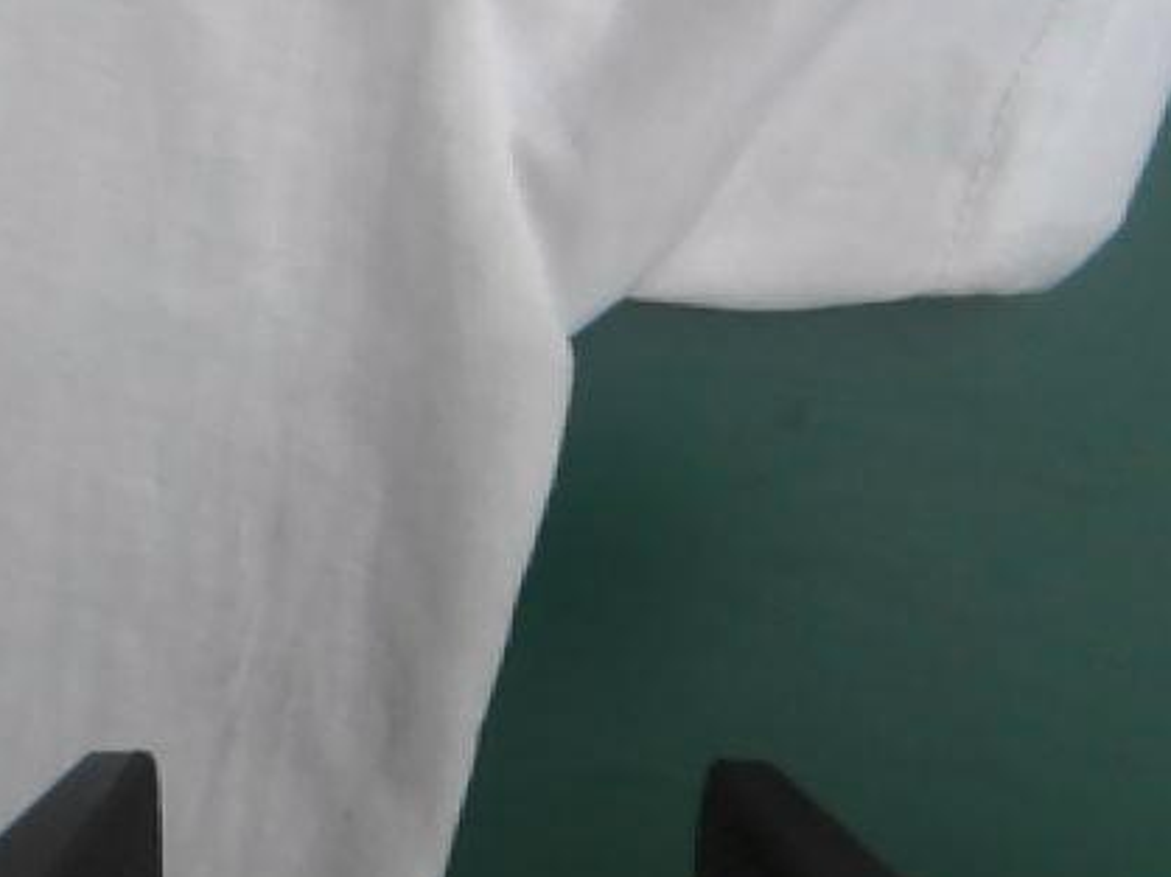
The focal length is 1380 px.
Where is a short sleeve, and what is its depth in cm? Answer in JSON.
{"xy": [785, 93], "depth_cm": 17.2}
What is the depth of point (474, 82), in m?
0.171
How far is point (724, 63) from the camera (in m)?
0.172
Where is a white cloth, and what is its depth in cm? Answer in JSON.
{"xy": [57, 289], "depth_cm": 17.4}
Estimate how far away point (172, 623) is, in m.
0.182
